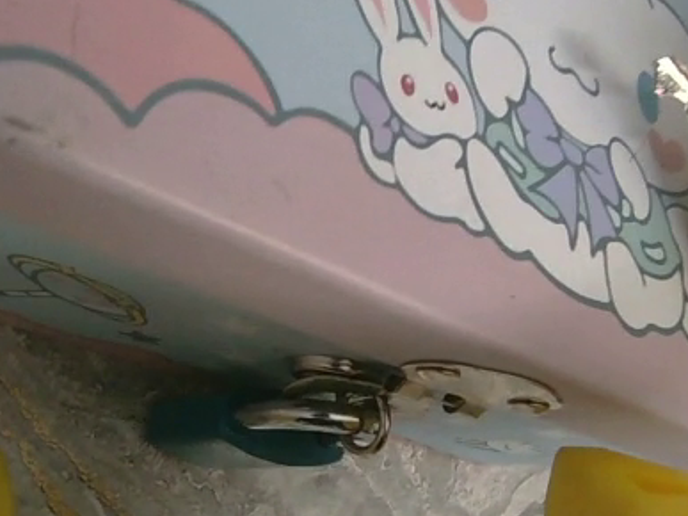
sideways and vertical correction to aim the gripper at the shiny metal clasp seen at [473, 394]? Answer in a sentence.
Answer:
2.4 cm right and 1.6 cm up should do it.
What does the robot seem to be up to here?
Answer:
It seems to be working at the metal latch on a decorated box, perhaps to open or unlock it.
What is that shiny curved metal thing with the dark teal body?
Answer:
It looks like a small padlock hanging from the latch.
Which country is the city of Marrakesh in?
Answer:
Morocco
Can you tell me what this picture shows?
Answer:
A close-up of a pastel box with cartoon bunny artwork and metal fastenings, resting on a grey, stone-patterned surface with bits of yellow at the picture's lower edges.
